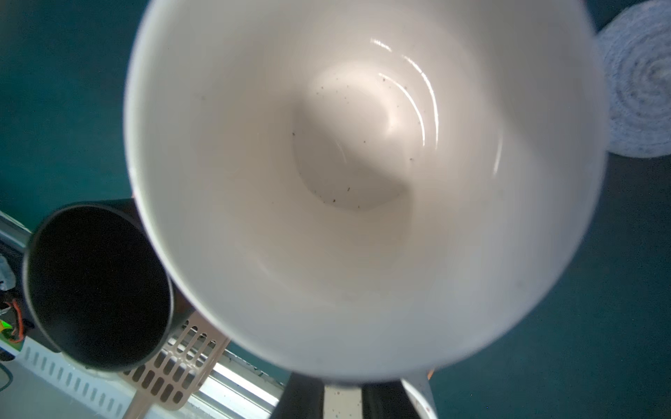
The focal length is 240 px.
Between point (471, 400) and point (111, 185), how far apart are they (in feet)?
1.300

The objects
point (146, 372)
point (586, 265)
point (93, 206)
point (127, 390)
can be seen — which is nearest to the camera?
point (93, 206)

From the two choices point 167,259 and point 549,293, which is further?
point 549,293

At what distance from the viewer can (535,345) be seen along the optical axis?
21.1 cm

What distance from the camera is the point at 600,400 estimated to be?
0.211 meters

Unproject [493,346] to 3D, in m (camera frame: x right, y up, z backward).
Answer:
(0.146, -0.122, -0.214)

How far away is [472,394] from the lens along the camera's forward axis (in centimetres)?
22.0

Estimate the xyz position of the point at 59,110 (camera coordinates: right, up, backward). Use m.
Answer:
(-0.265, 0.084, -0.226)

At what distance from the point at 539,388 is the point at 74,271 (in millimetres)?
367

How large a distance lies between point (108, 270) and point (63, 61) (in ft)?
0.696

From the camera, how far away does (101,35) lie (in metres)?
0.216

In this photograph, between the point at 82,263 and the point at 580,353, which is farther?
the point at 580,353

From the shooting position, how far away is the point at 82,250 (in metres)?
0.138

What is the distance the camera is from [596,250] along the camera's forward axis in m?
0.198

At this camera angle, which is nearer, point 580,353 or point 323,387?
point 323,387

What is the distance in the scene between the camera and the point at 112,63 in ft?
0.712

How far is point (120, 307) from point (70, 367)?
0.742ft

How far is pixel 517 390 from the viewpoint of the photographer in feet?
0.710

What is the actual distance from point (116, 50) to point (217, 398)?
33.2 cm

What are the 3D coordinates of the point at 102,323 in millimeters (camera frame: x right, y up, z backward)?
(-134, -65, -136)

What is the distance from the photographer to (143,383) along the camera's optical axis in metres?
0.224

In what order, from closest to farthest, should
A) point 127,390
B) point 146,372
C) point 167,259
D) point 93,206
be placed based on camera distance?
point 167,259 < point 93,206 < point 146,372 < point 127,390

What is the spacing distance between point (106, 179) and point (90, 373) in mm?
204
